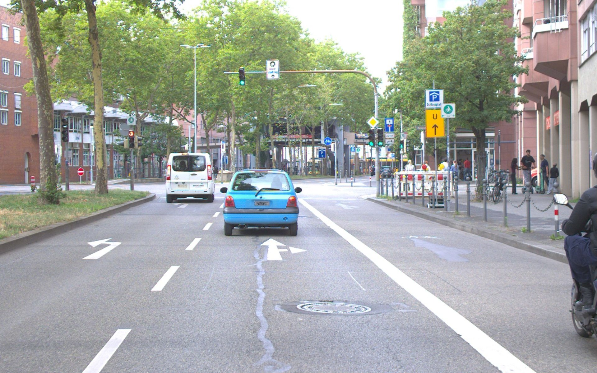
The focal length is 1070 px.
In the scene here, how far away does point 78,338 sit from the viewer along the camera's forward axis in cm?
902

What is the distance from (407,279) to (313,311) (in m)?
3.12

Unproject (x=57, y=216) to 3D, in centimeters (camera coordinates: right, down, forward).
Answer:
(-537, 75, 2390)

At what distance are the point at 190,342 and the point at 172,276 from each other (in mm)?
4933

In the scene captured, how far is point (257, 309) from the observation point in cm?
1086

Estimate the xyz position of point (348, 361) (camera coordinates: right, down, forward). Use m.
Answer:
(0.40, 1.36, 8.19)

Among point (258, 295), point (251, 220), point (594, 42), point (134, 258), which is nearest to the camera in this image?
point (258, 295)

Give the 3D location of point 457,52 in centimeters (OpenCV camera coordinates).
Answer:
(584, -471, 3870)

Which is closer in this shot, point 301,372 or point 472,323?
point 301,372

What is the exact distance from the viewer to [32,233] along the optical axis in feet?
63.5

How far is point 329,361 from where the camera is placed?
8.10m

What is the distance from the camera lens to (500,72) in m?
37.1

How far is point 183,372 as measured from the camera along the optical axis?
7.65m

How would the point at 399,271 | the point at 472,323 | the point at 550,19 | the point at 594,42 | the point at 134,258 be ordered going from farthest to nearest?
the point at 550,19, the point at 594,42, the point at 134,258, the point at 399,271, the point at 472,323

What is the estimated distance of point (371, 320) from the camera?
33.4ft

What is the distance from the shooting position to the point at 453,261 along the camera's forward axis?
16330 mm

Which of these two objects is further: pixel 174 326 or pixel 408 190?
pixel 408 190

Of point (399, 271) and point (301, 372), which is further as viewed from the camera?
point (399, 271)

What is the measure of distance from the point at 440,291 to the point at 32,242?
9064mm

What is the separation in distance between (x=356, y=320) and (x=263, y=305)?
53.5 inches

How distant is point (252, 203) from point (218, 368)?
538 inches

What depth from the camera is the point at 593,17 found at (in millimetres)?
36238

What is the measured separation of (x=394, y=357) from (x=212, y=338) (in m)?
1.73
